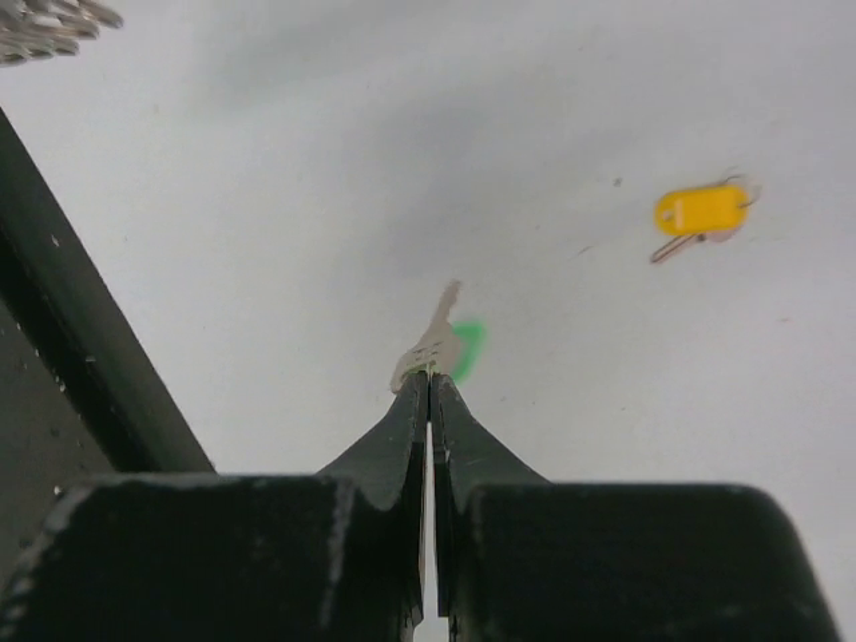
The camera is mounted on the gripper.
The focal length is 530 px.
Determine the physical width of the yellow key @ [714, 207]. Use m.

Around 0.023 metres.

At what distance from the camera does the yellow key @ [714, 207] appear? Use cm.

Around 26.9 centimetres.

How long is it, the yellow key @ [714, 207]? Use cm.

Around 5.0 centimetres.

